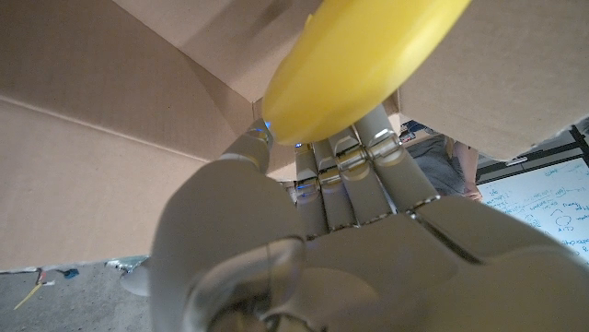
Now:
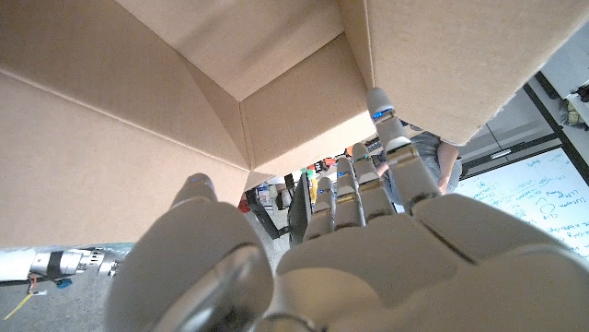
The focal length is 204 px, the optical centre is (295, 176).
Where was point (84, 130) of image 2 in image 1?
[85, 148]
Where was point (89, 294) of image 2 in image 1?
[96, 285]
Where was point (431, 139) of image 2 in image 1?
[443, 141]
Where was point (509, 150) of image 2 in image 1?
[525, 158]
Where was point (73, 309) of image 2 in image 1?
[80, 299]
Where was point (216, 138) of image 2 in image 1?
[224, 147]
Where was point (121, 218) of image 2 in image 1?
[124, 235]
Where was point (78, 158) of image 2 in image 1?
[79, 177]
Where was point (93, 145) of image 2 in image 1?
[94, 163]
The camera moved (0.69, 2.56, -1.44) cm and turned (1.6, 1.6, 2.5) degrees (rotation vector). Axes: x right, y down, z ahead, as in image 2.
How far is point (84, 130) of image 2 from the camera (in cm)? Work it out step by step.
Match in image 1: (85, 148)
Lens distortion: small
Corrected for the turn = (85, 148) rotated by (-1.6, -1.6, -2.5) degrees = (73, 163)
Shift in y = 163 − 130 = 33 px
Pixels from centre = 163 − 176 = -13 px
Depth = (focal length × move down − pixels from centre × move ahead) / shift = (204 × 2.56 − (-13) × (-1.44)) / 33 = (522.24 − 18.72) / 33 = 503.52 / 33 = 15.3 cm
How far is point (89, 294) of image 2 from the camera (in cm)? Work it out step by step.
Match in image 1: (96, 285)
Lens distortion: small, but non-square pixels can throw off triangulation
Depth by eye ≈ 63.0 cm
